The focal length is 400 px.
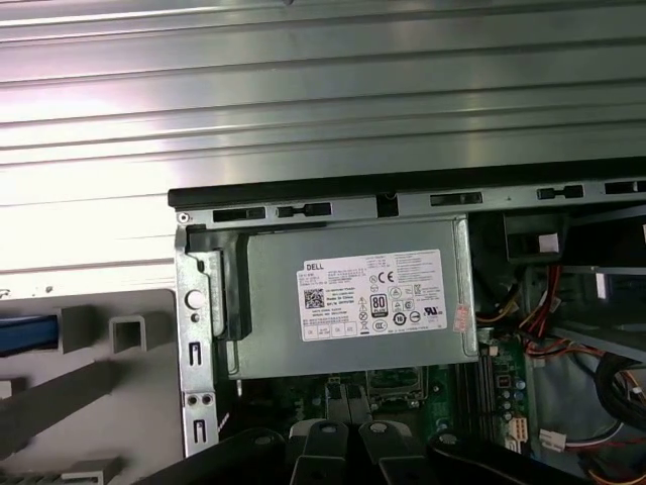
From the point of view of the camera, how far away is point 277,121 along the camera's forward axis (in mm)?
379

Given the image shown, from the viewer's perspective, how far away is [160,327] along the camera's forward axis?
353 millimetres

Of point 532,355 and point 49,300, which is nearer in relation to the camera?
point 532,355

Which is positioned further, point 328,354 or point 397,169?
point 397,169

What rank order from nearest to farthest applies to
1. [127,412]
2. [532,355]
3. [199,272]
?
1. [199,272]
2. [532,355]
3. [127,412]

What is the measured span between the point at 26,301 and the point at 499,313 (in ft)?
1.370

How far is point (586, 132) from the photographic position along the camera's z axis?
0.379m

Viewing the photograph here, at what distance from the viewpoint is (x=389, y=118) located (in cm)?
37.9

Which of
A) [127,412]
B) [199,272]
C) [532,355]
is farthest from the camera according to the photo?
[127,412]

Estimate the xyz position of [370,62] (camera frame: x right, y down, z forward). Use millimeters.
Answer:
(46, -178, 381)

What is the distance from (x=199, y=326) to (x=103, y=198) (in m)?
0.246

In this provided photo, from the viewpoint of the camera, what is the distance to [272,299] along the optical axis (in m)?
0.212

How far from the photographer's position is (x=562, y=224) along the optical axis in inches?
8.55

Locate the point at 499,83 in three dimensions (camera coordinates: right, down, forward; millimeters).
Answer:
(169, -158, 381)

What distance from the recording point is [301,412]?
34.6 cm

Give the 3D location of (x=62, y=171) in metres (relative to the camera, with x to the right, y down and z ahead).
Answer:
(-0.249, -0.073, 0.377)

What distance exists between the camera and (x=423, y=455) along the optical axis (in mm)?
97

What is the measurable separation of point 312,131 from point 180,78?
138 millimetres

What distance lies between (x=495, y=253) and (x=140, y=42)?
39.1cm

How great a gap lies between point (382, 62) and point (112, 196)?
0.287 m

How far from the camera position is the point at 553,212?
0.216 m

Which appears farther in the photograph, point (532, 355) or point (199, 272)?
point (532, 355)

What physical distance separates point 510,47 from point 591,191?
0.802ft
